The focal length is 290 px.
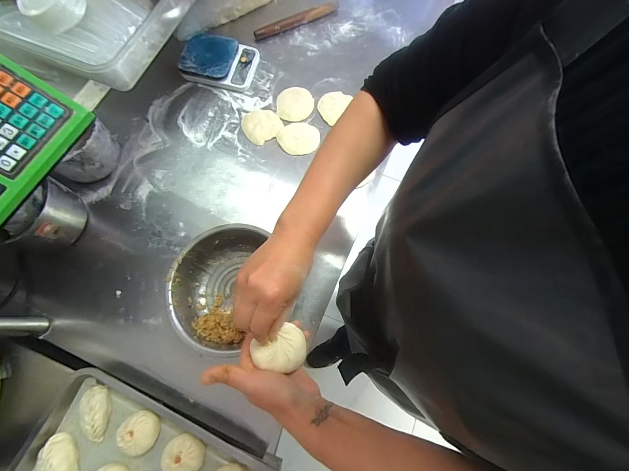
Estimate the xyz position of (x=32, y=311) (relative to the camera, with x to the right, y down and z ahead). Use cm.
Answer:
(-56.3, 15.1, 58.4)

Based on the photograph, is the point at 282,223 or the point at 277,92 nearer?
the point at 282,223

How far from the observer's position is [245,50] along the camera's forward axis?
0.75 meters

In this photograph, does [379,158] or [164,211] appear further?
[164,211]

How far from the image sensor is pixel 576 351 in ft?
0.51

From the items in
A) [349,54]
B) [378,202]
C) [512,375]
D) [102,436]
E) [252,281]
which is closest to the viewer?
[512,375]

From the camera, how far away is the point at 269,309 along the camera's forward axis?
0.978 ft

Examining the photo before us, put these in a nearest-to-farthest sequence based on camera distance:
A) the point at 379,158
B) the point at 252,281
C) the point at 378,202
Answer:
1. the point at 252,281
2. the point at 379,158
3. the point at 378,202

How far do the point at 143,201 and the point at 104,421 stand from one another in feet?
1.42

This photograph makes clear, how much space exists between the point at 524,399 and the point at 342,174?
261mm

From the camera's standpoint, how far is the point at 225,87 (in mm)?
746

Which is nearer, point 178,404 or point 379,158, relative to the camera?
point 379,158

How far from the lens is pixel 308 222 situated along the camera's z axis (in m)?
0.34

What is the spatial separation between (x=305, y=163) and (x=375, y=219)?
525mm

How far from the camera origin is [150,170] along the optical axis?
0.69 meters

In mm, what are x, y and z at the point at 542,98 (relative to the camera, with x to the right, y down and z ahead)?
(138, -83, 177)

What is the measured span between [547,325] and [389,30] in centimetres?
89.0

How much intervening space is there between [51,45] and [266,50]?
19.31 inches

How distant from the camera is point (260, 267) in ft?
1.02

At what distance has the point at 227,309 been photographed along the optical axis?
60.0 cm

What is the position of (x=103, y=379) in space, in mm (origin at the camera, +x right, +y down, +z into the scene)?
(-381, 261, 530)

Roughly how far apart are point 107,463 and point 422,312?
0.64m

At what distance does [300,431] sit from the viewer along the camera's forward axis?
316 mm
